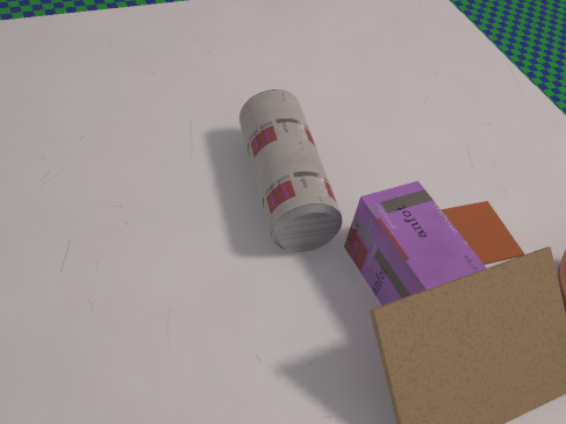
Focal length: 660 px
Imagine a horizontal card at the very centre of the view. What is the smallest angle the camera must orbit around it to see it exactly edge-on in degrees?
approx. 48 degrees
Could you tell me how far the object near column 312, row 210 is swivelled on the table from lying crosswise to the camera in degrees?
approx. 77 degrees
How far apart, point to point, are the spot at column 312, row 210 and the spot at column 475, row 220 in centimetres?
approx. 16.3 centimeters
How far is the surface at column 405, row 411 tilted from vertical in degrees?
approx. 50 degrees
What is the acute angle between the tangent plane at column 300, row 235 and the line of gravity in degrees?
approx. 0 degrees
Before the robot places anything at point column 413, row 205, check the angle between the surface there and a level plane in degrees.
approx. 0 degrees
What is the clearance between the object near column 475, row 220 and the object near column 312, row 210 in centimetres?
approx. 9.1 centimeters
